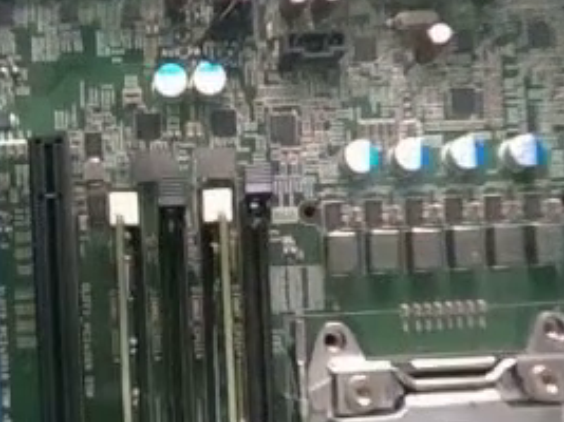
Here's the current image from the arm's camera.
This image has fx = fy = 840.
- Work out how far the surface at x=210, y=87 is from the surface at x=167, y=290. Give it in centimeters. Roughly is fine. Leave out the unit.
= 5
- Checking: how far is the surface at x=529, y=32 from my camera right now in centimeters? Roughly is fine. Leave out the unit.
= 22
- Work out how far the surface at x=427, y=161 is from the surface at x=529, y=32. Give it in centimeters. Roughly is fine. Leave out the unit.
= 5
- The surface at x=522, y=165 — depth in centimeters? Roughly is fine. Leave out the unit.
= 21
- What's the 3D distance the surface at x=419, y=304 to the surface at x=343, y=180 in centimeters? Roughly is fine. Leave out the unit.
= 4
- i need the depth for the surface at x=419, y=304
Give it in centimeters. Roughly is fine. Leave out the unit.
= 21
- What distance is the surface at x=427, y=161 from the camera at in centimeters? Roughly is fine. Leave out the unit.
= 21
